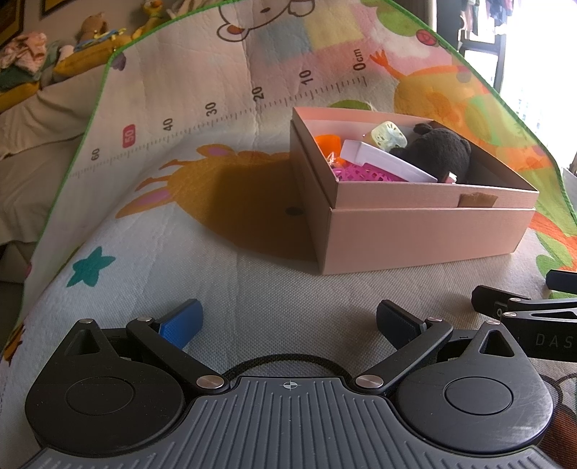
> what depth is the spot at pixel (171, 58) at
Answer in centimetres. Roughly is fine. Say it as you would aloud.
Forty-four centimetres.
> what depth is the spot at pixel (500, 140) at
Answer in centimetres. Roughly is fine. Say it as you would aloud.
Thirty-three centimetres.
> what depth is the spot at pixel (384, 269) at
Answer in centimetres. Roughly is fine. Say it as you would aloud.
Seventeen centimetres.
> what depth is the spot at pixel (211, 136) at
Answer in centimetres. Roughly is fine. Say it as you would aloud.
Forty centimetres.
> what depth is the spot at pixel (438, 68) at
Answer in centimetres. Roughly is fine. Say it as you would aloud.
Thirty-five centimetres.
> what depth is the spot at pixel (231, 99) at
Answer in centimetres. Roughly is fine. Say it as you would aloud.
Forty-seven centimetres.
